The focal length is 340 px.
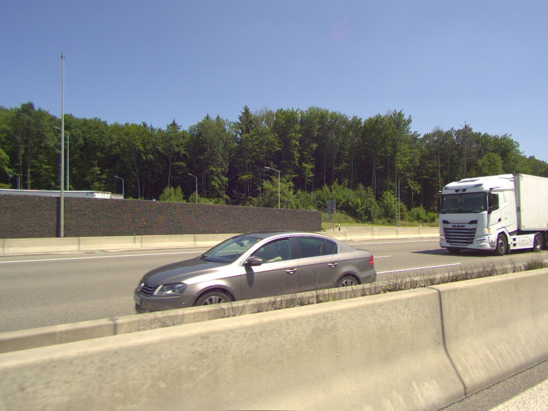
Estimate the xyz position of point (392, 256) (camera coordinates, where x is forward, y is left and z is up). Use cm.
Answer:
(711, -246, -102)

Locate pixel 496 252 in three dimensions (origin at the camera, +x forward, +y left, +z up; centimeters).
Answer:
(1709, -1100, -223)

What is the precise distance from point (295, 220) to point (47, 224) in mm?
22365

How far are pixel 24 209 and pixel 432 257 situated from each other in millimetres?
23677

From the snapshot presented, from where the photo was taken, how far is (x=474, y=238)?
17.9 meters

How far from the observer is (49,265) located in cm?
1253

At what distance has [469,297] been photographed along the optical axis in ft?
10.7

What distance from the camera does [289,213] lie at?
35.4 m

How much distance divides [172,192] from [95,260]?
64.8 meters

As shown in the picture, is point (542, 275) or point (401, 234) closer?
point (542, 275)

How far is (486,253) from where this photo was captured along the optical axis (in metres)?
16.1

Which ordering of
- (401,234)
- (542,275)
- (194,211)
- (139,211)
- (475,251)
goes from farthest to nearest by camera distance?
(401,234), (194,211), (139,211), (475,251), (542,275)

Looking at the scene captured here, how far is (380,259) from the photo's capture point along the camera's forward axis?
6989 millimetres

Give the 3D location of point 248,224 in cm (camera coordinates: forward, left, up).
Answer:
(3179, 242, -168)

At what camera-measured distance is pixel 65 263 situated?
43.3 feet

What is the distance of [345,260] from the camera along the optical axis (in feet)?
21.0

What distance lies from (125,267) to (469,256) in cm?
1418

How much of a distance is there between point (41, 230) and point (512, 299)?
25.1 metres

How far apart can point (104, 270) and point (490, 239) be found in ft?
58.1

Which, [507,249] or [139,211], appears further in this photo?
[139,211]

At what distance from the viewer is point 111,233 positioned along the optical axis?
20287mm

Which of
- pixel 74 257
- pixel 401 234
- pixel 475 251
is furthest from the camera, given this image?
pixel 401 234
